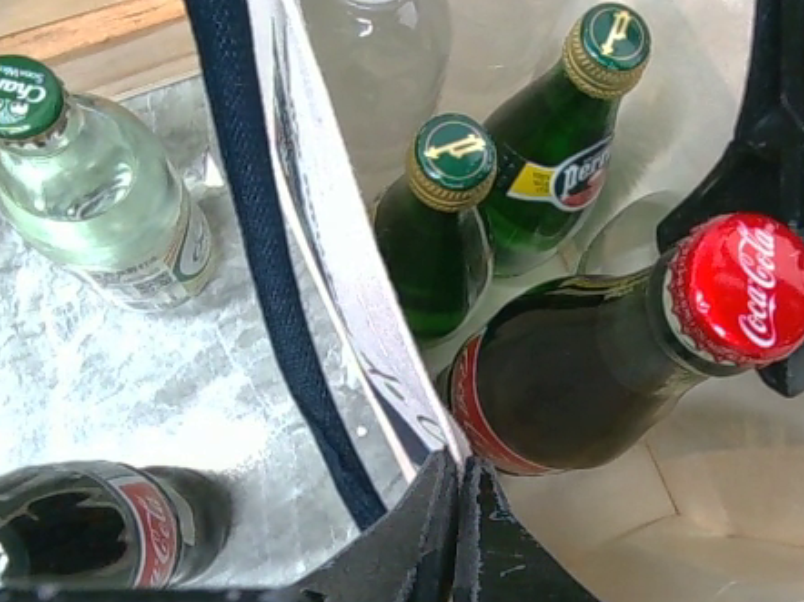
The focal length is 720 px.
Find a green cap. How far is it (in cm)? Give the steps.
Position in the image: (13, 95)
Edges: (14, 55), (14, 139)
Size in the image = 139 - 55 = 84 px
Actual size ≈ 2.6 cm
Depth = focal length · actual size / size in the image = 720 · 2.6 / 84 = 22.3 cm
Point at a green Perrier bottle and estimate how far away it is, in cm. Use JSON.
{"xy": [552, 131], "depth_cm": 27.8}
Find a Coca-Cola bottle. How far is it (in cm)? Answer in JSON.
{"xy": [588, 359], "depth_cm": 17.2}
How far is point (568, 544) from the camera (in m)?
0.397
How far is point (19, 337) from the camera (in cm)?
35.9
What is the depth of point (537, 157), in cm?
29.0
